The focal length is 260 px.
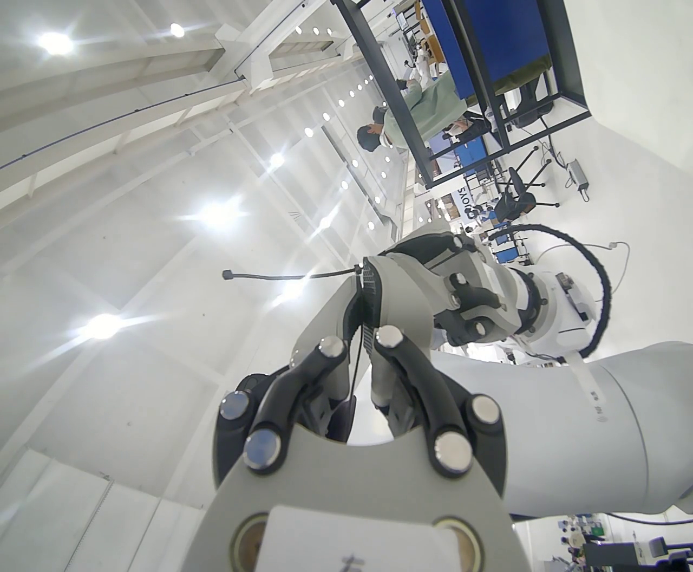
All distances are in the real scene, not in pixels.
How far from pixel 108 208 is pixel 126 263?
52.7 centimetres

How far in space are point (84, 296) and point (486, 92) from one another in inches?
114.35

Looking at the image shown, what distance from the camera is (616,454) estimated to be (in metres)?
0.301

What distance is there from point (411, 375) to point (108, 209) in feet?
9.993

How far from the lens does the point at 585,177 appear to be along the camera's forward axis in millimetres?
2318

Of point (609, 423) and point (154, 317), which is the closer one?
point (609, 423)

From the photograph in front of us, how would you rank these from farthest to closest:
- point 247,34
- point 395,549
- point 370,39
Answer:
1. point 247,34
2. point 370,39
3. point 395,549

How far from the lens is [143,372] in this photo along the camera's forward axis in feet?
6.640

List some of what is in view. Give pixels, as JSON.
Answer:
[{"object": "zip tie", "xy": [281, 278]}]

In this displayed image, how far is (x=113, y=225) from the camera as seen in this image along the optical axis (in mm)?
2122

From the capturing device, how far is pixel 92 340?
71.08 inches

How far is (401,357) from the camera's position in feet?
0.276

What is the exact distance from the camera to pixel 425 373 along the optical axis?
0.257 ft

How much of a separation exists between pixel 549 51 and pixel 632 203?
1.279 m

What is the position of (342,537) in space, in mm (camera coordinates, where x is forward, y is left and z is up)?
(46, 2, -50)

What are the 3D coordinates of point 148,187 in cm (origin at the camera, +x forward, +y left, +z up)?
(242.8, 203.0, 89.2)

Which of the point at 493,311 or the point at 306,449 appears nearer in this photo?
the point at 306,449

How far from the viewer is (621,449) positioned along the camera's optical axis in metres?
0.300
